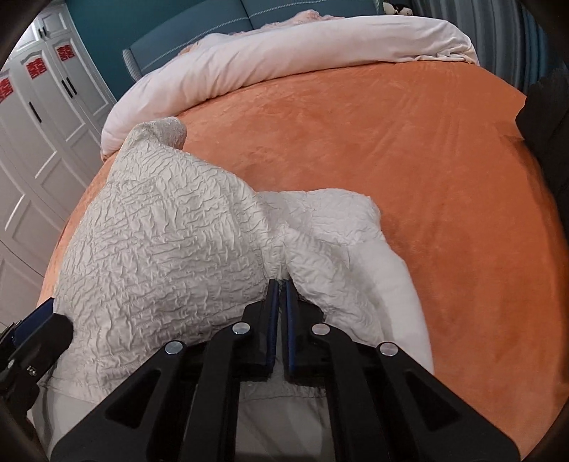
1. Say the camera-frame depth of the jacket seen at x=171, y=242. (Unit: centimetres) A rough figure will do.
10 centimetres
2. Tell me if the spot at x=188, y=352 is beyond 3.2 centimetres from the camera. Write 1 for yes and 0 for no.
1
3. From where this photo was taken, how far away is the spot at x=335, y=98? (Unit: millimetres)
348 millimetres
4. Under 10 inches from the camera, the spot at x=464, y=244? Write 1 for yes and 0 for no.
1
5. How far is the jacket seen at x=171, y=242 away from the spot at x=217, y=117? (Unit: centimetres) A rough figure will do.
46 centimetres
